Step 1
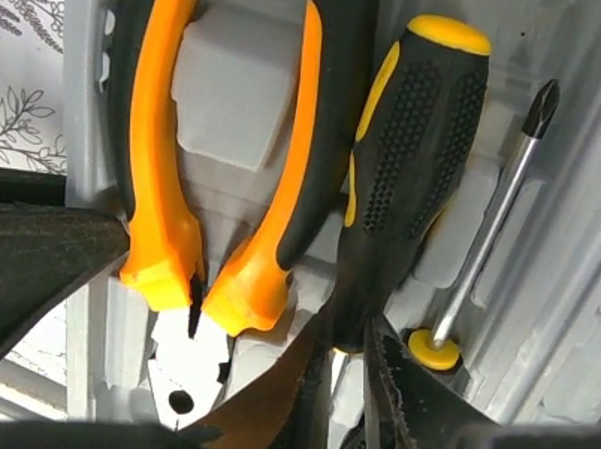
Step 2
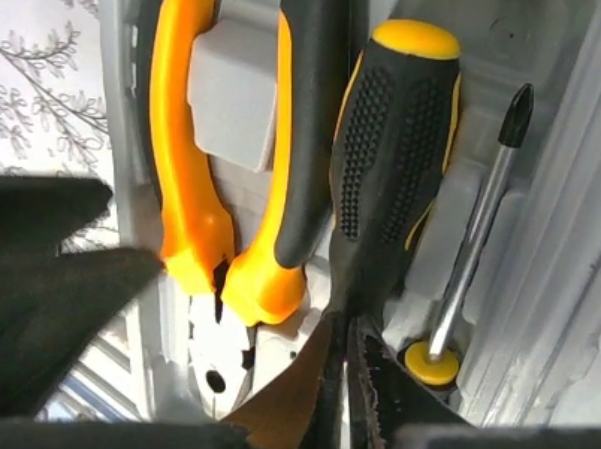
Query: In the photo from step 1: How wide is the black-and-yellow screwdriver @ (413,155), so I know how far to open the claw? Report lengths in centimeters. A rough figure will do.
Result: roughly 2 cm
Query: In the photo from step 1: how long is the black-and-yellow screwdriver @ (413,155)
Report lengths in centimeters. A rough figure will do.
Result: It's about 8 cm long.
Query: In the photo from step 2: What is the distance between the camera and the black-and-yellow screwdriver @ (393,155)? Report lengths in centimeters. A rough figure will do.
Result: It's 11 cm away.
